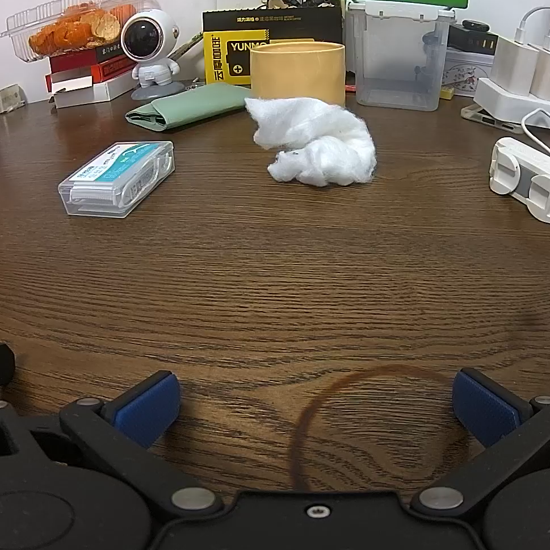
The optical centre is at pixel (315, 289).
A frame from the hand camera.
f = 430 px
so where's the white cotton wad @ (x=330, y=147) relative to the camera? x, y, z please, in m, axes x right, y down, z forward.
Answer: [0.011, -0.087, 0.283]
